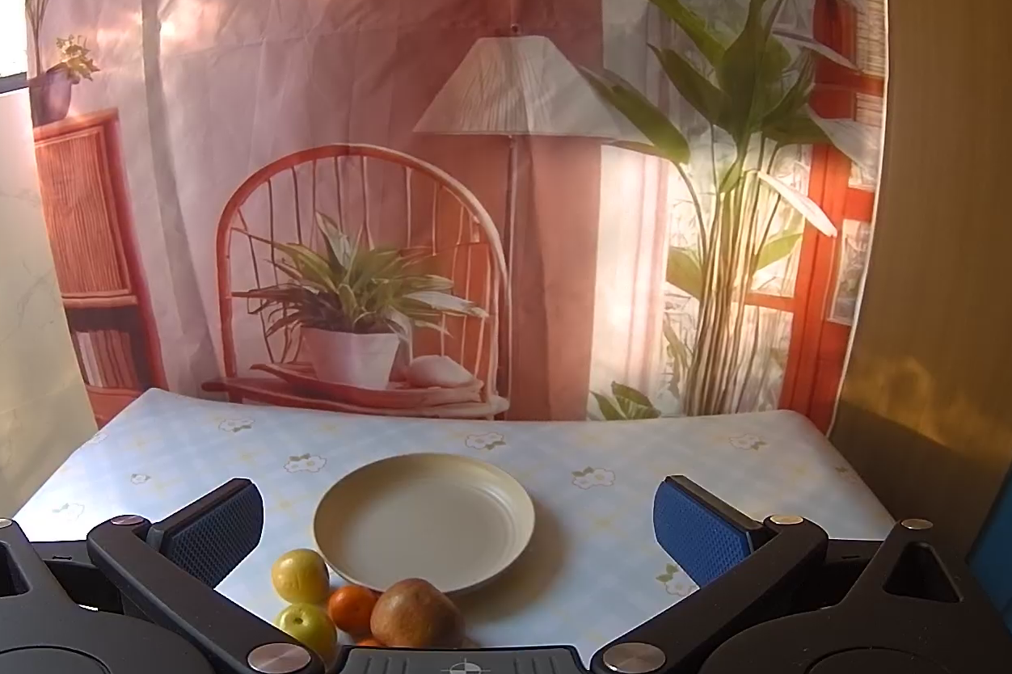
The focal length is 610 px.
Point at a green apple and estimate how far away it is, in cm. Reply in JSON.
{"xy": [308, 623], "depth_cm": 38.5}
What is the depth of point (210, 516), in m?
0.11
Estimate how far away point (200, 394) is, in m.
0.89
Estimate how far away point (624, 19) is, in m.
0.61
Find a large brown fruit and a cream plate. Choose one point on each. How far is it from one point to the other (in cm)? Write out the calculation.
Large brown fruit: pixel (411, 616), depth ≈ 37.3 cm
Cream plate: pixel (452, 521), depth ≈ 54.3 cm
Offset in the image plane ≈ 3.0 cm
Depth offset = 54.3 − 37.3 = 17.0 cm
Distance = √(offset in the image plane² + depth offset²) = √(3.0² + 17.0²) = 17.3 cm
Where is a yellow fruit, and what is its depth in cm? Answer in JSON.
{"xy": [299, 575], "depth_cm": 43.3}
